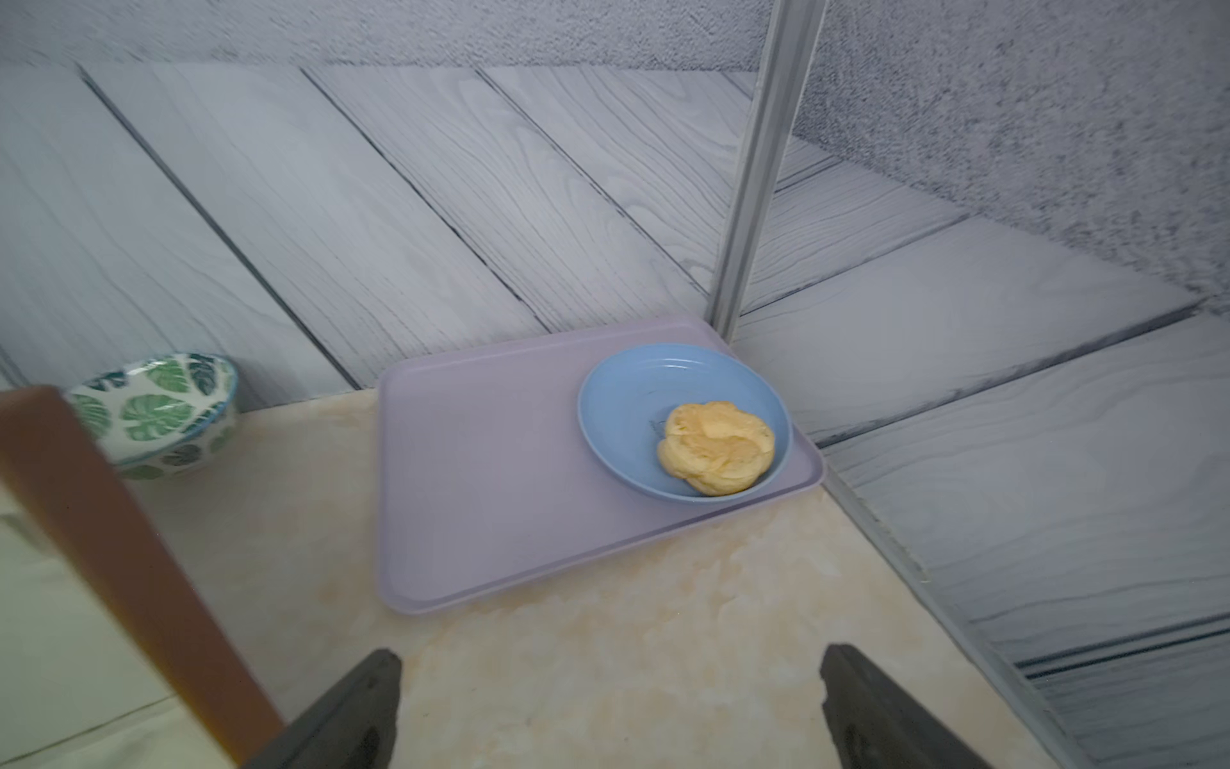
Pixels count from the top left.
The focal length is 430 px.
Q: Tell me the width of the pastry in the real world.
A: about 3.4 inches
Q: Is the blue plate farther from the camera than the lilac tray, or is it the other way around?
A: the blue plate
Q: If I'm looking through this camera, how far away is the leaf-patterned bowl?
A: about 14.2 inches
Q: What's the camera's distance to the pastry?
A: about 13.7 inches
